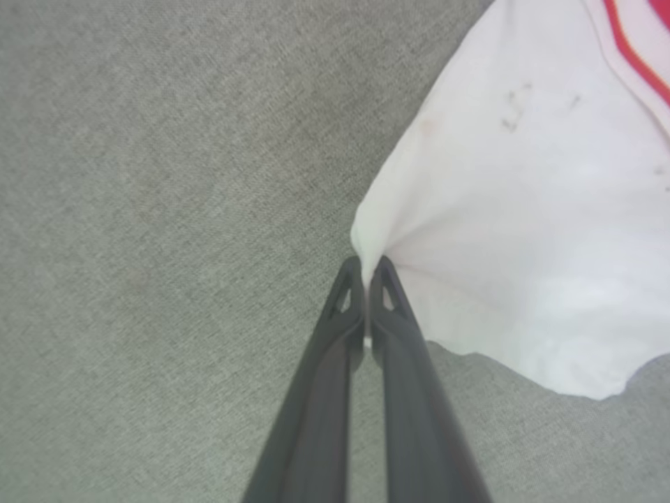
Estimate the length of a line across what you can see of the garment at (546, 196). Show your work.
Actual size ≈ 13.1 cm
Edge pixels: (456, 53), (650, 359)
Size in the image = √((650 − 456)² + (359 − 53)²) = 362 px
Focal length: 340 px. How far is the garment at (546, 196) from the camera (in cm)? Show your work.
Distance from the camera = focal length × actual size / size in the image = 340 × 13.1 / 362 = 12.3 cm
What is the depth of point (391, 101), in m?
0.116
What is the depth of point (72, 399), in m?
0.145
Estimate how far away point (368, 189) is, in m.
0.122
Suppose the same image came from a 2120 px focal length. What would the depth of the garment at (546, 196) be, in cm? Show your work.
Distance from the camera = focal length × actual size / size in the image = 2120 × 13.1 / 362 = 76.7 cm
